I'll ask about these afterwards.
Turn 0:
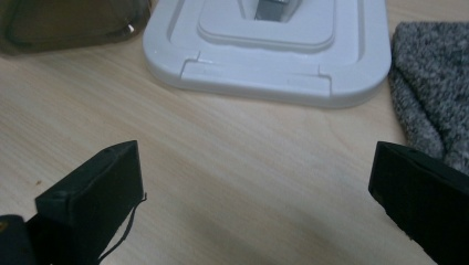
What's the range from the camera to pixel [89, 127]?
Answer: 15cm
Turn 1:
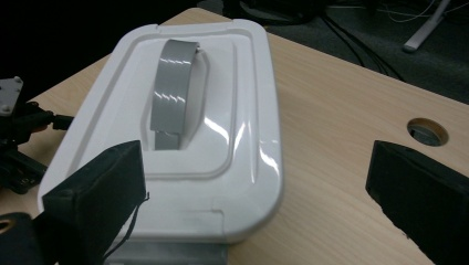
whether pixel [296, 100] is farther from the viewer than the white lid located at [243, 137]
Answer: yep
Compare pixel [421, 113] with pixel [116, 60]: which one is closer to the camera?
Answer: pixel [116, 60]
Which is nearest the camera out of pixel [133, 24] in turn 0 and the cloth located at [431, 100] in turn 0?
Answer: the cloth located at [431, 100] in turn 0
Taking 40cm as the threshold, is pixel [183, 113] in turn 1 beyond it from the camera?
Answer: nope
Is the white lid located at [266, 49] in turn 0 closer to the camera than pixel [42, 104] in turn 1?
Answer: yep
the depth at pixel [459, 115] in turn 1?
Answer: 34cm
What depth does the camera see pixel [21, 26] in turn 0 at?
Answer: 19cm
